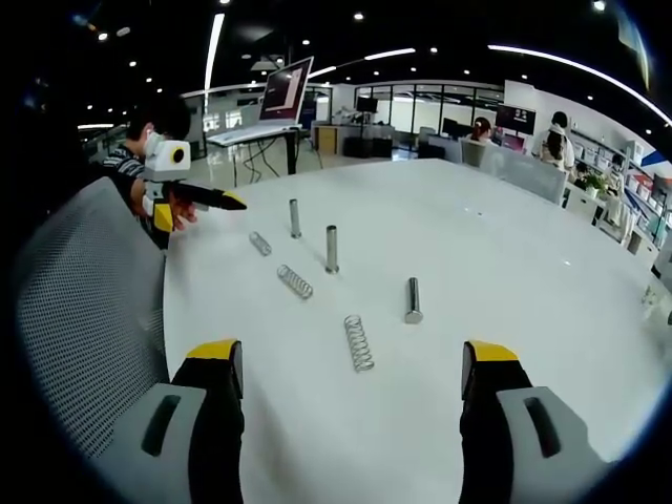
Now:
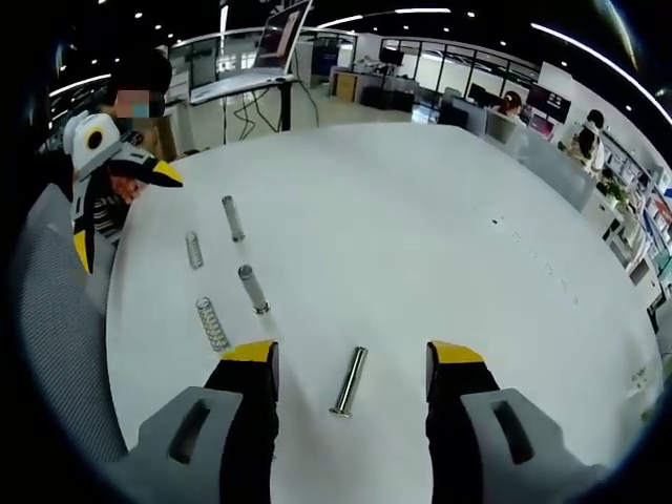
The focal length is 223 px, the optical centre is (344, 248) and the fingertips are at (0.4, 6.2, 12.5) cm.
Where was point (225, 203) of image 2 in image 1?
[291, 203]
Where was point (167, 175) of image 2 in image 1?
[234, 199]
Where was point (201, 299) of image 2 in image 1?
[280, 267]
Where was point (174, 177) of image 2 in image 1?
[240, 201]
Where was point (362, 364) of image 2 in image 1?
[416, 289]
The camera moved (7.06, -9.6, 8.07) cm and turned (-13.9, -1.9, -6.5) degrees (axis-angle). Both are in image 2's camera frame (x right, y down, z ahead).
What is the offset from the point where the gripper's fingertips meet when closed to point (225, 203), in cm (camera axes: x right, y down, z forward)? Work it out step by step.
Same point in image 1: (291, 203)
Lens distortion: too large to triangulate
Depth ≈ 20.1 cm
Right of the camera ≈ -12.1 cm
Down from the camera ≈ -4.7 cm
Offset = (right, down, depth) - fingertips = (-12.1, -4.7, 20.1) - (0.4, 6.2, 12.5) = (-12.5, -10.9, 7.6) cm
Between the fingers? no
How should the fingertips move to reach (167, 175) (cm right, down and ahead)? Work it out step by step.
Same point in image 1: (234, 199)
Lens distortion: too large to triangulate
Depth ≈ 18.6 cm
Right of the camera ≈ -20.4 cm
Down from the camera ≈ -8.4 cm
Offset = (right, down, depth) - fingertips = (-20.4, -8.4, 18.6) - (0.4, 6.2, 12.5) = (-20.8, -14.6, 6.1) cm
Between the fingers? no
